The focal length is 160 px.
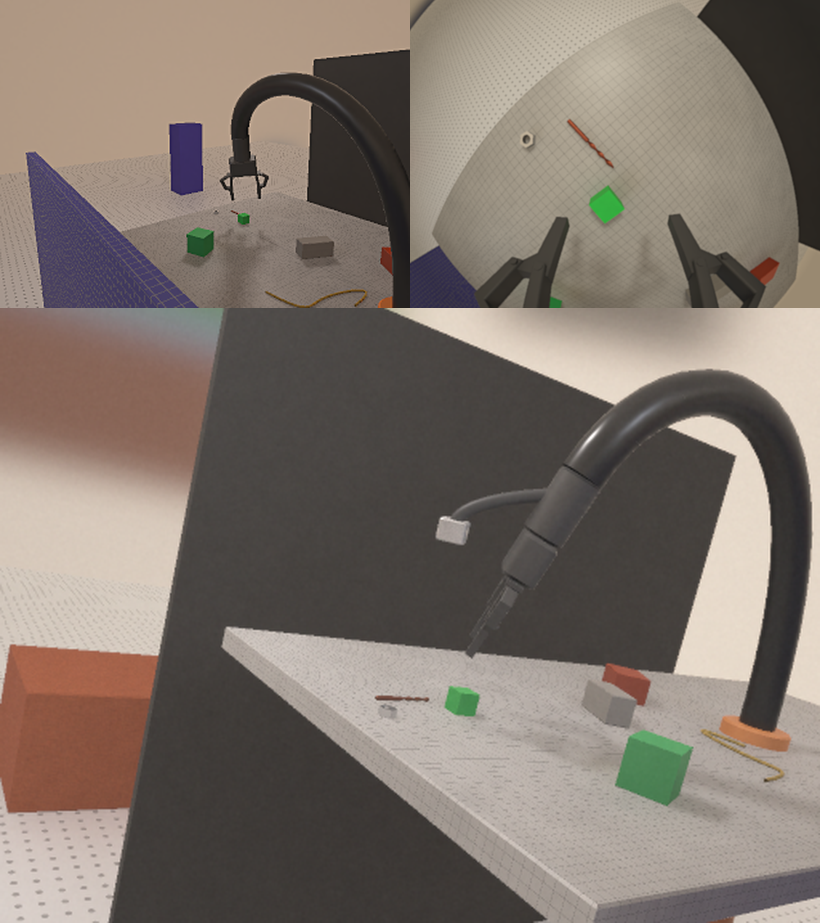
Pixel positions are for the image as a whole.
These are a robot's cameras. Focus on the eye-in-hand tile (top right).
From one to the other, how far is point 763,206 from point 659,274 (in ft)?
0.734

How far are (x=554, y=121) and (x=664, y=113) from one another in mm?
125

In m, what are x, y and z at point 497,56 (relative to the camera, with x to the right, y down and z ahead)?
(-0.837, -0.689, 0.800)

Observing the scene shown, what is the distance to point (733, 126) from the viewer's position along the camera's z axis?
0.625 ft

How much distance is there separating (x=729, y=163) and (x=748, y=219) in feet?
0.387

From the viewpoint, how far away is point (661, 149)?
180 mm

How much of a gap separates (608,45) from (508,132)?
162mm

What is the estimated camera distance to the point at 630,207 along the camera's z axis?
0.584ft

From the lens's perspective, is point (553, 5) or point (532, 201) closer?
point (532, 201)

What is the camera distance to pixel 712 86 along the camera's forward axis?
0.613ft

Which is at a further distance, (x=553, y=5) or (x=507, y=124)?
(x=553, y=5)

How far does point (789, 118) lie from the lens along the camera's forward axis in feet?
0.917

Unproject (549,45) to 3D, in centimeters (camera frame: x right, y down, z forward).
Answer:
(-42.9, -70.1, 83.5)

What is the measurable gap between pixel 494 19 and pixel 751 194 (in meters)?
1.834

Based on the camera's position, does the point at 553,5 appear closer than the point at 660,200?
No

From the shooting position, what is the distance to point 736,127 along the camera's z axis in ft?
0.626

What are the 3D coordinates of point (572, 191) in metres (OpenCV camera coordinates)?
(-0.047, 0.041, 0.172)

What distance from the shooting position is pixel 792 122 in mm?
275

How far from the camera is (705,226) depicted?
0.615 feet

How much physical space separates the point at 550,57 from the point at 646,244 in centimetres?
106.4

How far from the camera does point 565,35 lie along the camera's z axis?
2.766ft
